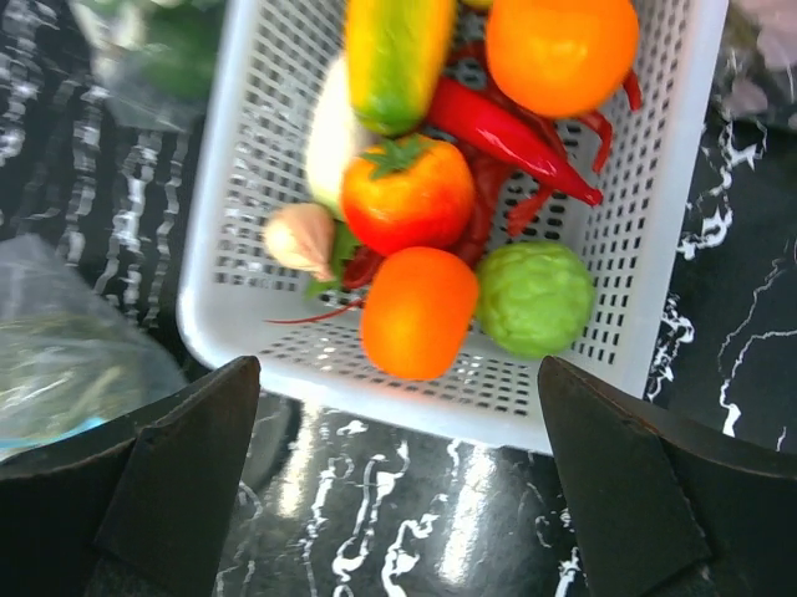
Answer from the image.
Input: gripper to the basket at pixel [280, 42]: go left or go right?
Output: Left.
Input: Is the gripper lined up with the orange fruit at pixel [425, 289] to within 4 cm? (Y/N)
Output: N.
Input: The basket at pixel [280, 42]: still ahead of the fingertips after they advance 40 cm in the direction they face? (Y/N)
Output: N.
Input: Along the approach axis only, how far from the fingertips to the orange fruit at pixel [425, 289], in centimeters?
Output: Around 8.8 cm.
